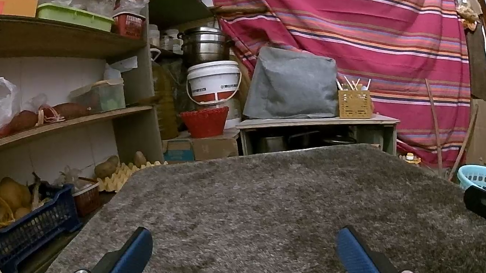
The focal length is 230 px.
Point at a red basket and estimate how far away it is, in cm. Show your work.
Pixel: (203, 123)
Edge pixels: (186, 126), (225, 120)
Apparent size = √((225 - 186)² + (126 - 120)²) = 39 px
True size ≈ 18.3 cm
Distance = focal length · true size / apparent size = 230 · 18.3 / 39 = 107.9 cm
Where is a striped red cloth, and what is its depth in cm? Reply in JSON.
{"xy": [370, 2], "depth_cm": 97.1}
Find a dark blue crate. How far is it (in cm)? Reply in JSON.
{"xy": [61, 212], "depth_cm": 44.8}
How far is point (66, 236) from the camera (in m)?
0.45
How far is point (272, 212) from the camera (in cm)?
35.1
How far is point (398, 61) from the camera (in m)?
1.09
